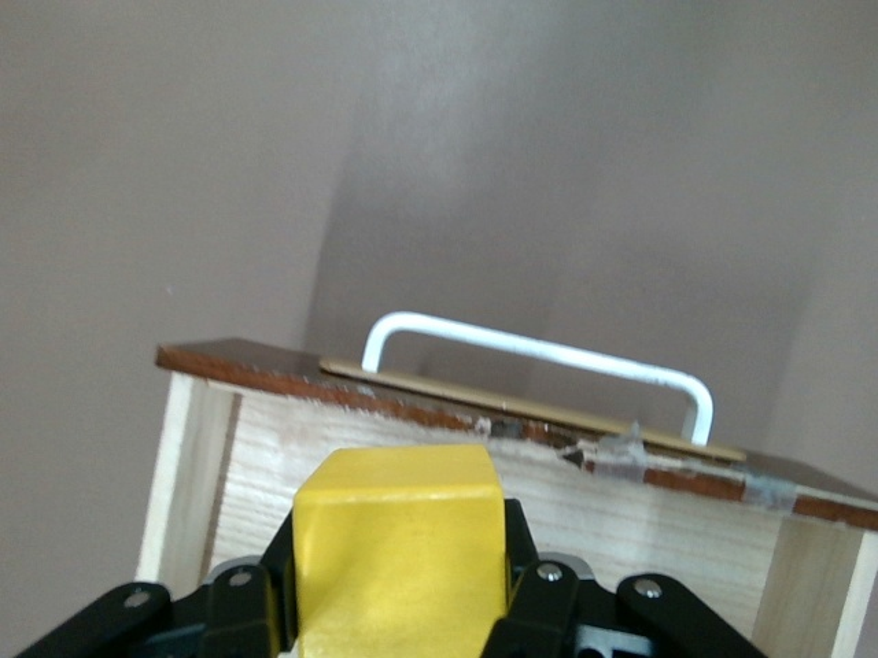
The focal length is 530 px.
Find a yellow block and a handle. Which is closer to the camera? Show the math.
Yellow block: pixel (401, 535), depth ≈ 12.6 cm
Handle: pixel (416, 322), depth ≈ 25.0 cm
Compare the depths: 12.6 < 25.0
Closer to the camera: yellow block
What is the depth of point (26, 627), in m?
0.439
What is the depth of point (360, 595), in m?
0.126
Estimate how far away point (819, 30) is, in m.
0.361
